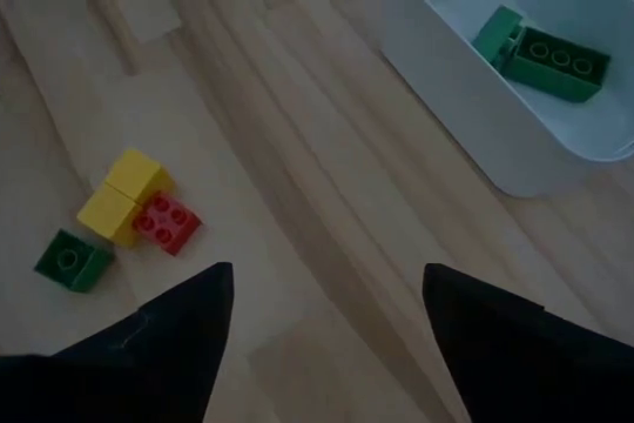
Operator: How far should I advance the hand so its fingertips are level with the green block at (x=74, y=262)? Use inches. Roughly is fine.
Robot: 5 in
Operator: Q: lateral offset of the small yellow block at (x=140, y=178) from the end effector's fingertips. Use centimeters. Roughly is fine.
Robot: left by 12 cm
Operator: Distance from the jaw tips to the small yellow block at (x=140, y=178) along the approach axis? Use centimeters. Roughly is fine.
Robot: 15 cm
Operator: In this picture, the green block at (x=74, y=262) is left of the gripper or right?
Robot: left
